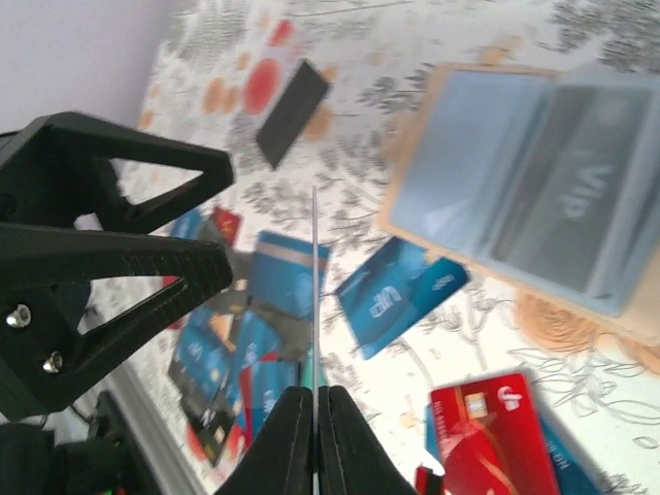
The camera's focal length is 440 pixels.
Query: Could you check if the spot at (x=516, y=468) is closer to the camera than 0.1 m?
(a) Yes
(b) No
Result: b
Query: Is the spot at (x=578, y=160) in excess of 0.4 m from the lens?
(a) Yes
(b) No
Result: b
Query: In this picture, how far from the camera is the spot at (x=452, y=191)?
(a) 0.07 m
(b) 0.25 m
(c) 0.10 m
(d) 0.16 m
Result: b
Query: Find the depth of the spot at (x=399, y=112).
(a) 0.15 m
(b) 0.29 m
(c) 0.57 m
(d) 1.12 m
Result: b
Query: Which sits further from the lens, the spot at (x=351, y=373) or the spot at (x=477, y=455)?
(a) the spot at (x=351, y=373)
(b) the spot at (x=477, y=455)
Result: a
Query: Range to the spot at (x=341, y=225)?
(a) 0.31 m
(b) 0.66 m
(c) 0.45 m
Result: a
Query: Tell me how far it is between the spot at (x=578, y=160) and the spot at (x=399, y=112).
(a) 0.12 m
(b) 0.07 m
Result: a
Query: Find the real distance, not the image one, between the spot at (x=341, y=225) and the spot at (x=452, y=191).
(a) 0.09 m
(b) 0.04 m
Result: a
